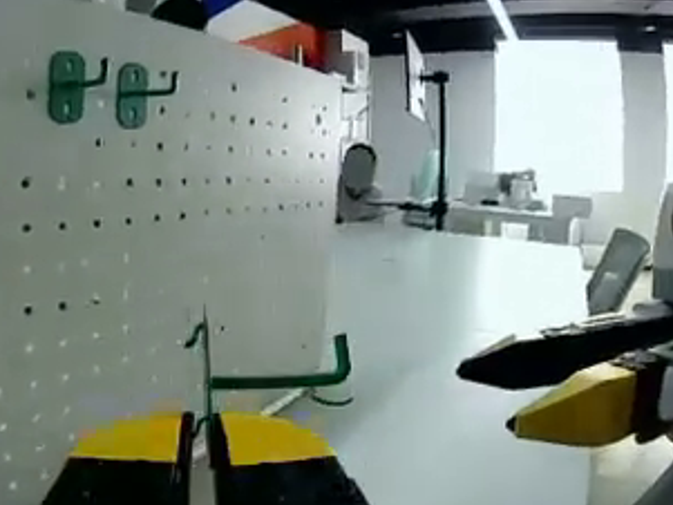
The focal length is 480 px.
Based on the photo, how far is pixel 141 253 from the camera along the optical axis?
0.308 m

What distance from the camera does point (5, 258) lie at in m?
0.216

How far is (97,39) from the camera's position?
0.242 meters

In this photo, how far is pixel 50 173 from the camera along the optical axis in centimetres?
23.3

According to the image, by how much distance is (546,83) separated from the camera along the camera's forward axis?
5.112 meters

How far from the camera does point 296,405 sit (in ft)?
1.756

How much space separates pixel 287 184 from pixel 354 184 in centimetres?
183.9

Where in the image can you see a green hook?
[258,380]

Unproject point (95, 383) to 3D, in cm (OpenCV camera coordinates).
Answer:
(-16.0, 9.6, 28.9)

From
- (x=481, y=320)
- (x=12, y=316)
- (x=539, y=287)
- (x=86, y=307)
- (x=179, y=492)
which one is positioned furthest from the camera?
(x=539, y=287)

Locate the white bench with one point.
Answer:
(455, 380)

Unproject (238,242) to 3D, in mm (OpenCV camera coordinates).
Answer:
(-84, -8, 402)

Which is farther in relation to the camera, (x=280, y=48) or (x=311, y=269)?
(x=280, y=48)

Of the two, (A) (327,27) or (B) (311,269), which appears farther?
(A) (327,27)

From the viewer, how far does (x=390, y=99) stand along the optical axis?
17.224 ft

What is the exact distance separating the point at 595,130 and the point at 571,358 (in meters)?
5.837

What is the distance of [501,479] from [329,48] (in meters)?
4.947

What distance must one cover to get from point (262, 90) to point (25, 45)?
225 millimetres

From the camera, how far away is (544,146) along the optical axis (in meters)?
5.213
